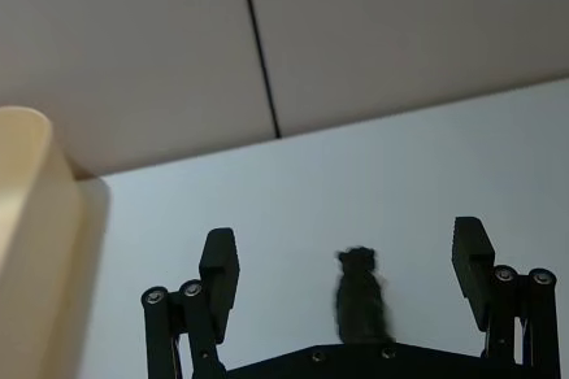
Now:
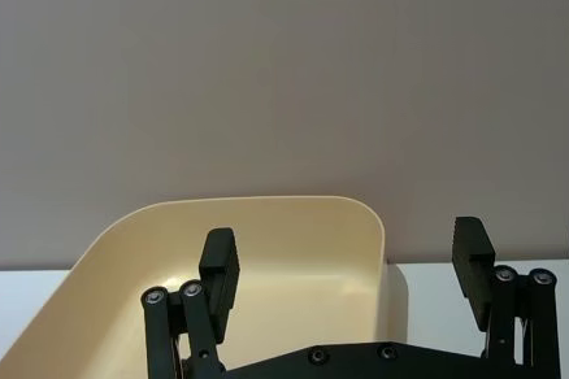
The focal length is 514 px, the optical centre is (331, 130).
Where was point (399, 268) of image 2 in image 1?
[106, 182]
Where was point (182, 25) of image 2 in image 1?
out of view
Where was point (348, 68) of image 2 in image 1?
out of view
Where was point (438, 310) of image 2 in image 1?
[142, 211]
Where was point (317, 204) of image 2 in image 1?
out of view
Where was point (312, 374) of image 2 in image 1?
on the gripper
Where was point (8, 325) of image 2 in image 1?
out of view
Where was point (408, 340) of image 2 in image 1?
[107, 245]
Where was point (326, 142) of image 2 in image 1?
out of view
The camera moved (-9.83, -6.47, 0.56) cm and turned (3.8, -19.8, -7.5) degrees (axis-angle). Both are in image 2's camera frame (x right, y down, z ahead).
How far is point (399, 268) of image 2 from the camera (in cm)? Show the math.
Match in image 1: (106, 182)
Lens distortion: small
Corrected for the turn = (106, 182) rotated by (-3.8, 19.8, 7.5) degrees = (289, 195)
Disparity in x = 289 - 399 = -110 px
Pixels from centre = 289 - 331 = -42 px
Depth = (focal length * move right - pixels from centre * move ahead) / disparity = (514 * (-9.83) - (-42) * 0.56) / (-110) = (-5052.62 - (-23.52)) / (-110) = -5029.1 / (-110) = 45.7 cm
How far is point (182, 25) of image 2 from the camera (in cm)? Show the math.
Match in image 1: out of view, so can't triangulate
Depth by eye ≈ 34.8 cm
